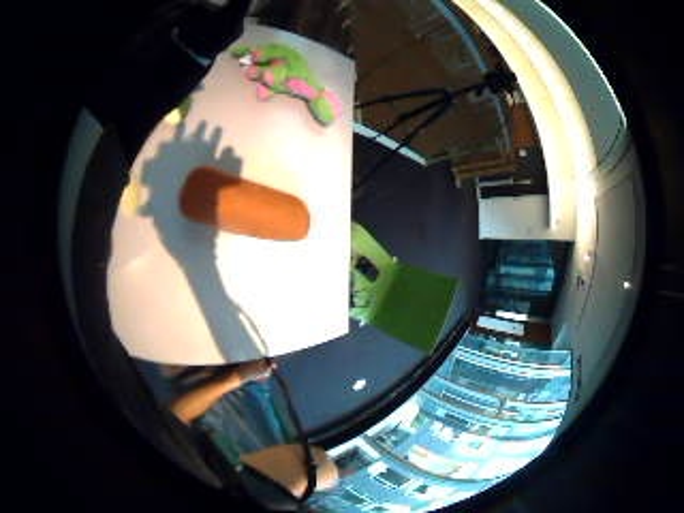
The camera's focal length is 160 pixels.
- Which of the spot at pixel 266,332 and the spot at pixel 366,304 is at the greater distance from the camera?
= spot at pixel 366,304
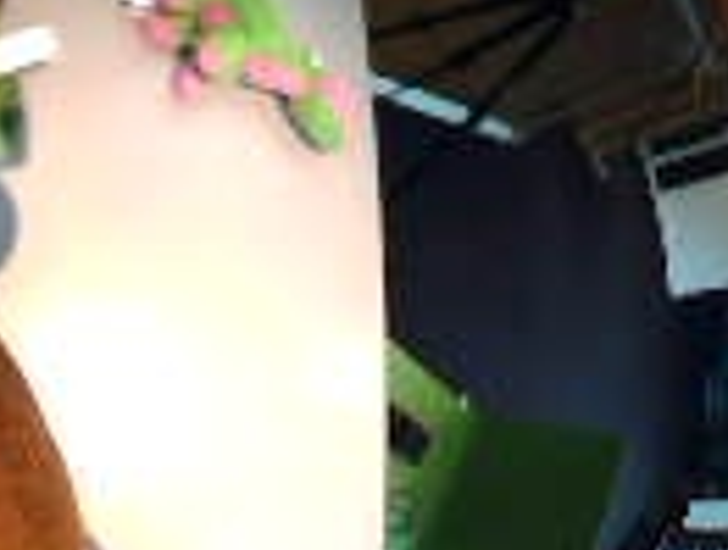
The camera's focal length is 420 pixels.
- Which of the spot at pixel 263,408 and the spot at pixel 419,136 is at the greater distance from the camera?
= spot at pixel 419,136
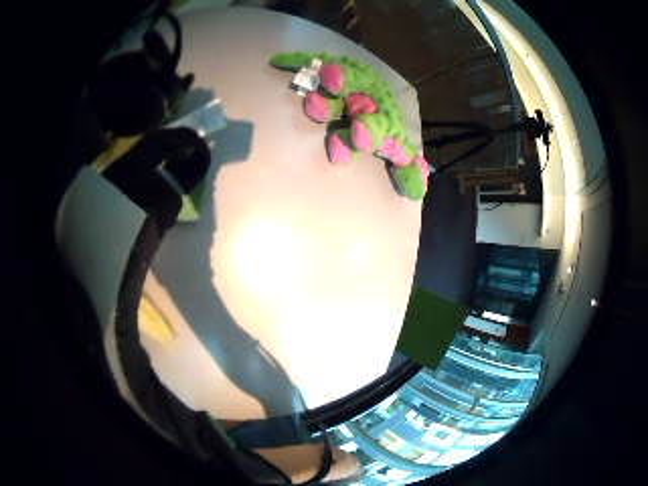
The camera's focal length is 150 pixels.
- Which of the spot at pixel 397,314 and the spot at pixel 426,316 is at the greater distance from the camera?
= spot at pixel 426,316
